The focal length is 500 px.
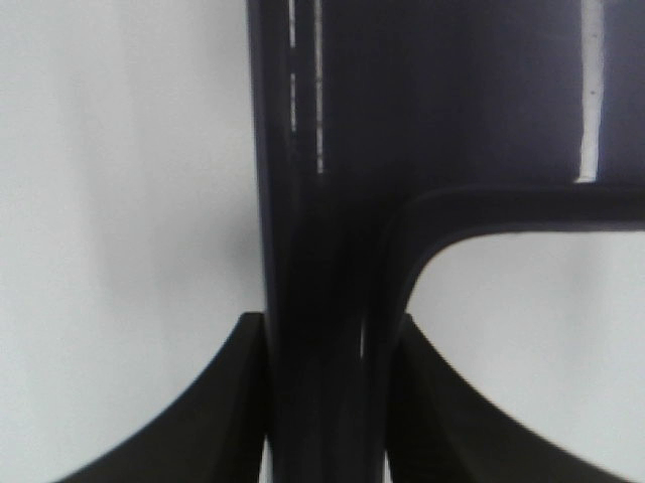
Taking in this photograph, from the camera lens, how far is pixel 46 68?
0.520 feet

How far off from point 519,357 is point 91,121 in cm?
17.7

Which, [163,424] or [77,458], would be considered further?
[77,458]

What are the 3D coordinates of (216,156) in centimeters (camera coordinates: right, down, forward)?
(-3.5, -2.1, 16.8)

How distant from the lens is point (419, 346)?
0.325 feet

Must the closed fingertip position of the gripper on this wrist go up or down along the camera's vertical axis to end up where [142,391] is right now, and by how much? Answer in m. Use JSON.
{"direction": "down", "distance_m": 0.032}

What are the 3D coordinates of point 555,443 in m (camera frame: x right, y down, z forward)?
(0.095, 0.091, 0.203)

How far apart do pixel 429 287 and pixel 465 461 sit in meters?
0.124

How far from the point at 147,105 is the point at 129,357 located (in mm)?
90

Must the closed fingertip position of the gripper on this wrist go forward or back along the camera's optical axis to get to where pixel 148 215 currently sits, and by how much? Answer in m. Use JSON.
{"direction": "forward", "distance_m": 0.050}

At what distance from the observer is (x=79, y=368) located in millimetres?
181

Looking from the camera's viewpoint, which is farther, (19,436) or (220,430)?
(19,436)

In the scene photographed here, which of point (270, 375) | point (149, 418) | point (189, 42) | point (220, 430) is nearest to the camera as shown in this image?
point (220, 430)

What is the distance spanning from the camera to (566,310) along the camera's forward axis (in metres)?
0.191

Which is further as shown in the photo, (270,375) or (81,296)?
(81,296)

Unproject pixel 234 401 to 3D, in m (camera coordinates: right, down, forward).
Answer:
(-0.014, 0.030, 0.081)

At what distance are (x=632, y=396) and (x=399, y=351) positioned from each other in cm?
15.9

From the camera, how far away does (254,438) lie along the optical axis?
0.309ft

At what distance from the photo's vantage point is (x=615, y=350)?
19.6cm

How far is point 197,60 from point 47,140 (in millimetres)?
55

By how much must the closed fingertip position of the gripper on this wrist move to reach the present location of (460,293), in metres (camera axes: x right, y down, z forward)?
(0.052, -0.004, 0.066)

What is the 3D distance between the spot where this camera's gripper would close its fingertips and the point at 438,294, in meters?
0.079

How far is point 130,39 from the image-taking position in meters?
0.158

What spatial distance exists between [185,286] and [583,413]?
164 millimetres

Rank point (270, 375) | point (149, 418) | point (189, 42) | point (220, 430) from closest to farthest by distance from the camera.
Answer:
point (220, 430) → point (270, 375) → point (189, 42) → point (149, 418)

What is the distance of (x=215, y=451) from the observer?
0.067 metres

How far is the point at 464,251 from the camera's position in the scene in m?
0.183
